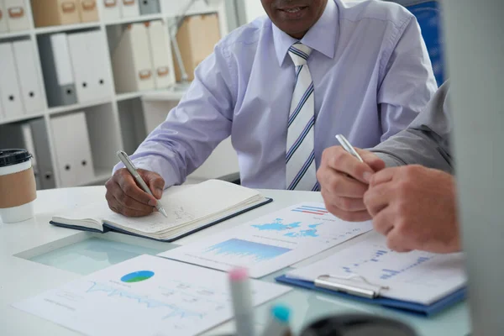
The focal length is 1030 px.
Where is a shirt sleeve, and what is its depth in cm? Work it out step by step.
Pixel: (192, 123)
Opposite edges: (159, 173), (233, 64)
Size in the image = sqrt((233 - 159)**2 + (173 - 64)**2) = 132 px
True size ~ 27.1 cm
Depth = focal length * true size / size in the image = 1030 * 27.1 / 132 = 211.5 cm
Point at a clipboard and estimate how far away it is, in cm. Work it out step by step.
Pixel: (374, 295)
Opposite edges: (276, 280), (463, 300)
Size in the image = sqrt((463 - 276)**2 + (300 - 280)**2) = 188 px
True size ~ 22.6 cm
Depth = focal length * true size / size in the image = 1030 * 22.6 / 188 = 123.8 cm
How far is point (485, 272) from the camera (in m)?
0.955
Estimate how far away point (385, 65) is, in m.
2.002
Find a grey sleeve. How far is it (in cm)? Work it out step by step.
Pixel: (422, 138)
Opposite edges: (395, 165), (449, 112)
Size in the image = sqrt((449 - 395)**2 + (165 - 112)**2) = 76 px
True size ~ 12.5 cm
Depth = focal length * true size / size in the image = 1030 * 12.5 / 76 = 169.4 cm
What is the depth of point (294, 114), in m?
2.028
